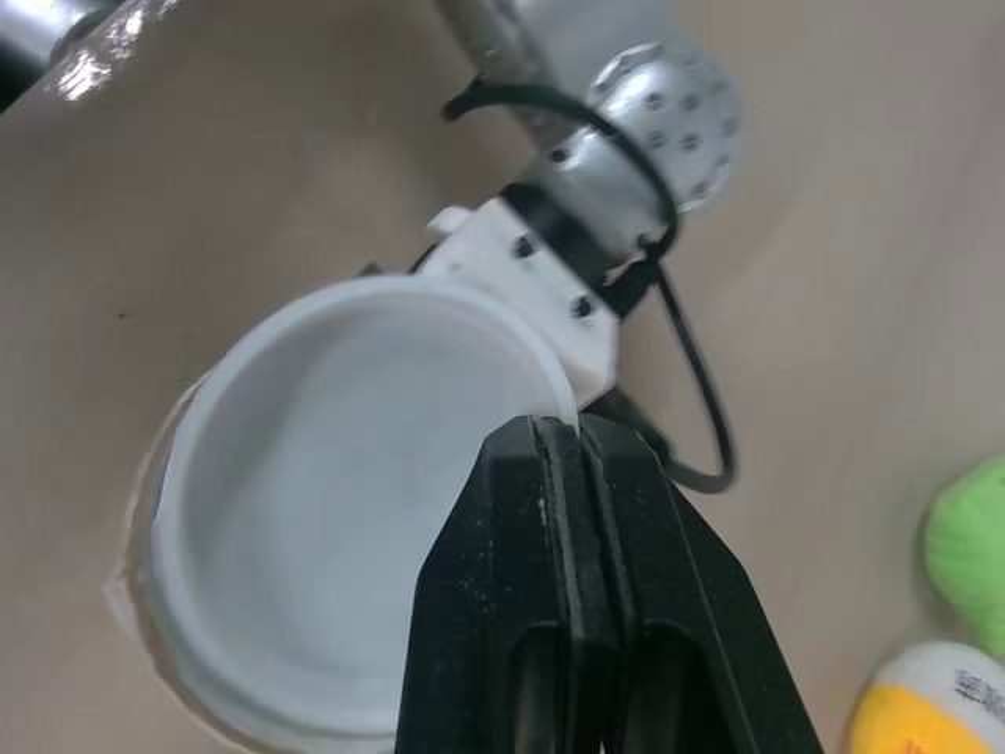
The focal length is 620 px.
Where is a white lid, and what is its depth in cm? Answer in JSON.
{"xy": [333, 432], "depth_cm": 10.6}
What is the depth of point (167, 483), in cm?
8.8
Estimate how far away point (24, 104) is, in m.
0.223
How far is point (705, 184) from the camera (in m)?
0.205
